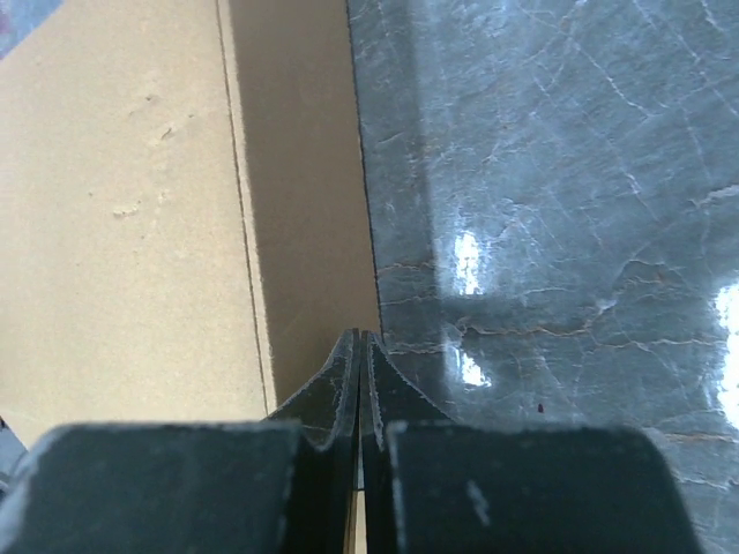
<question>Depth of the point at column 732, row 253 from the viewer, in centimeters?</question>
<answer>Looks like 11.8 cm.</answer>
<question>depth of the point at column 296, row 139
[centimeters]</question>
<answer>Roughly 14.2 cm from the viewpoint.</answer>
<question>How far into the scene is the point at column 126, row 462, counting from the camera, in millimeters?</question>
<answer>Looks like 32 mm.</answer>
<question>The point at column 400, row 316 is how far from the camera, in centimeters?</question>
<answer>Its depth is about 17.7 cm.</answer>
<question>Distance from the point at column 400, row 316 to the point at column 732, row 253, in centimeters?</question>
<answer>Approximately 10.4 cm.</answer>
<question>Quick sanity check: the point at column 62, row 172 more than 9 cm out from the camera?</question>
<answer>Yes</answer>
